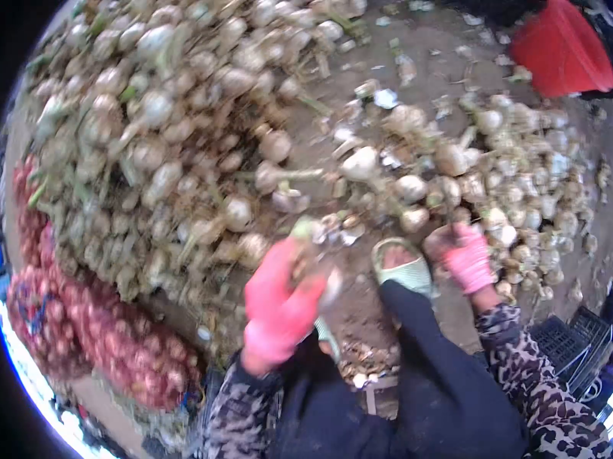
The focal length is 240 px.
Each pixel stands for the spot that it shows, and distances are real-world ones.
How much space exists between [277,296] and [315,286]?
0.038 metres

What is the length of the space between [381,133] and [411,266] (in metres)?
0.249

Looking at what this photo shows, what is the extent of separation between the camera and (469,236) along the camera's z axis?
270mm

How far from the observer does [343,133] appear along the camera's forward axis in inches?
15.41

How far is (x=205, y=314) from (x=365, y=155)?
506mm

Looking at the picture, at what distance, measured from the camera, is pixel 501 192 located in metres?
0.323

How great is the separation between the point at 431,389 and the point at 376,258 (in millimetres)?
275

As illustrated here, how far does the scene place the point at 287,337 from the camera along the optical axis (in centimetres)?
20.7

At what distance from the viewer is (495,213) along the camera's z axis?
312mm

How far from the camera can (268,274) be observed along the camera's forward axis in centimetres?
21.5

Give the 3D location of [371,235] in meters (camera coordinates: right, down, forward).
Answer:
(0.122, 0.012, 0.434)

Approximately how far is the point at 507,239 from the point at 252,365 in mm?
463

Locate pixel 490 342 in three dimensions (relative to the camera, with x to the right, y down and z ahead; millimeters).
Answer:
(247, 163, 223)

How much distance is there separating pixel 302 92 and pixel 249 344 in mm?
401

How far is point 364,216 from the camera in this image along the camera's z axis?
421 mm

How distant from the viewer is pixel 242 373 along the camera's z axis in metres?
0.215

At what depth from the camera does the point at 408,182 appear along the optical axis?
0.357m

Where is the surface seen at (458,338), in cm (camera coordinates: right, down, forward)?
(39.8, 30.4, 48.9)
